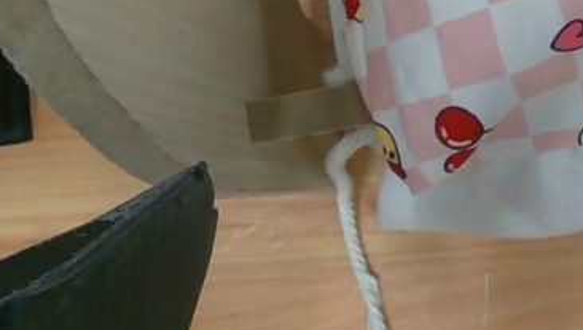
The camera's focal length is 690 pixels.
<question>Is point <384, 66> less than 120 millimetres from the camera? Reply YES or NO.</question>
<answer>NO</answer>
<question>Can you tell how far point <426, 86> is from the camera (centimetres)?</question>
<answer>Close to 16.1 centimetres.</answer>
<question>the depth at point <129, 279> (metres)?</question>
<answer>It's about 0.112 metres away.</answer>
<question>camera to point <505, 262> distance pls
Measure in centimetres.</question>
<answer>Approximately 30.0 centimetres.</answer>
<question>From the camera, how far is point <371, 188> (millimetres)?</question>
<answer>Estimated at 317 millimetres.</answer>
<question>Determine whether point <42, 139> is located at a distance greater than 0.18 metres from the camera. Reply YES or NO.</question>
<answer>YES</answer>
